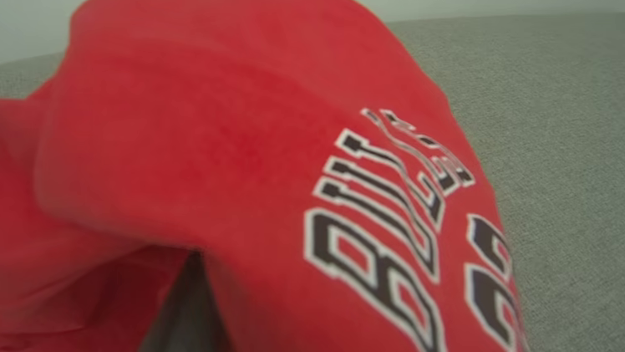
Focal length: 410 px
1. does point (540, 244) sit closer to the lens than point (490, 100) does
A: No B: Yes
B
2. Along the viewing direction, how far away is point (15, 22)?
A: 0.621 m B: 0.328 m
B
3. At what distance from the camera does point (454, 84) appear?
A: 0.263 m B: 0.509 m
A
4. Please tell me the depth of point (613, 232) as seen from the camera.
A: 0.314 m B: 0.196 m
B
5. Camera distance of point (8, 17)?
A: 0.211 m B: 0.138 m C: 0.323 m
C
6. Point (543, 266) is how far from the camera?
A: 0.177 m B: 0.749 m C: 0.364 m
A
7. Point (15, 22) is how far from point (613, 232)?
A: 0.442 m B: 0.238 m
A
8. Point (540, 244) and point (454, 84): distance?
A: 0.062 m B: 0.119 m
B
